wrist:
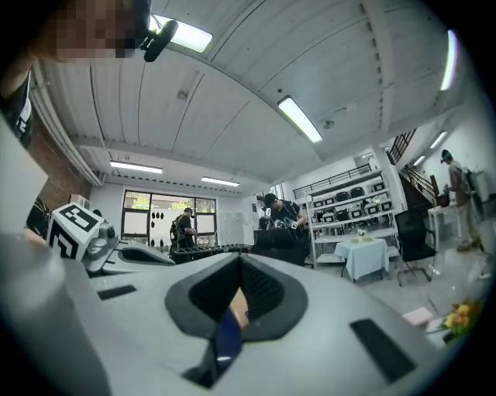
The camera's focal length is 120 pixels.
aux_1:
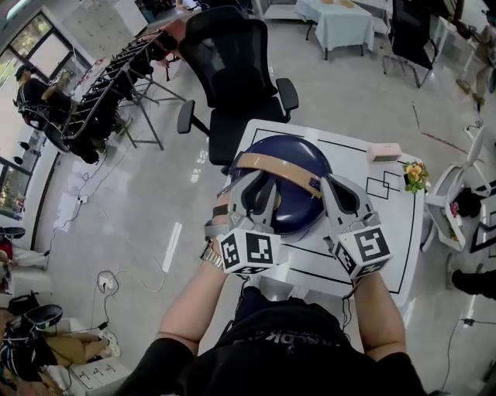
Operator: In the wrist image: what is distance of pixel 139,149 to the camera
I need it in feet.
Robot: Along the camera's viewing axis, pixel 139,149 is 6.0 ft out.
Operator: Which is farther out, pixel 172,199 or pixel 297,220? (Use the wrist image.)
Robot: Of pixel 172,199 and pixel 297,220, the one farther from the camera is pixel 172,199.
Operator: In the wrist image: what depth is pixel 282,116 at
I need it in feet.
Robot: The camera sees pixel 282,116 at a depth of 4.9 ft.
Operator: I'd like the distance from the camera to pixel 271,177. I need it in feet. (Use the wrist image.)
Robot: The distance from the camera to pixel 271,177 is 13.1 ft.
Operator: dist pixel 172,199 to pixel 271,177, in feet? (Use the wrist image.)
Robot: The real-world distance between pixel 172,199 and pixel 271,177 is approximately 11.9 ft.
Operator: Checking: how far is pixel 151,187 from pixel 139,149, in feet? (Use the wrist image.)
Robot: Straight-line distance, pixel 151,187 to pixel 139,149: 6.6 ft.
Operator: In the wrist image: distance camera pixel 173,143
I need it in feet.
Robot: Seen from the camera, pixel 173,143 lies at a depth of 6.7 ft.
